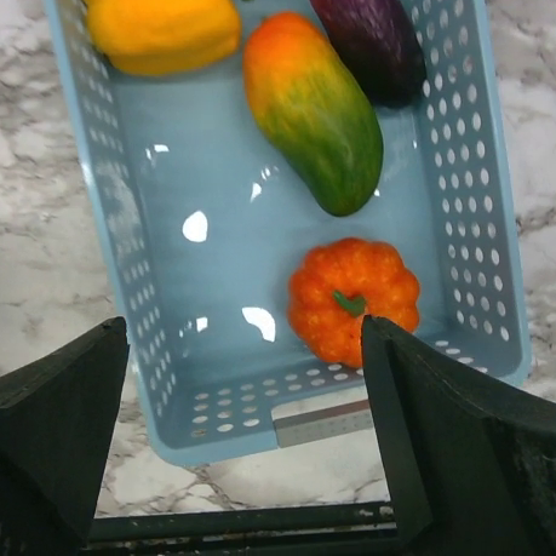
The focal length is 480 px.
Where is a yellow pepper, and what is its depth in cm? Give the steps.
Location: (158, 23)
Endpoints: (87, 25), (241, 25)
Size in pixels = 241 − 87 = 154 px
True size ≈ 8.2 cm
Depth = focal length × true size ÷ size in pixels = 480 × 8.2 ÷ 154 = 25.6 cm
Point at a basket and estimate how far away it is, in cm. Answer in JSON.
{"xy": [206, 219], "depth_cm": 31.5}
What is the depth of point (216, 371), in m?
0.326
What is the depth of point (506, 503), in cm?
6.2
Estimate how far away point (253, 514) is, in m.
0.346
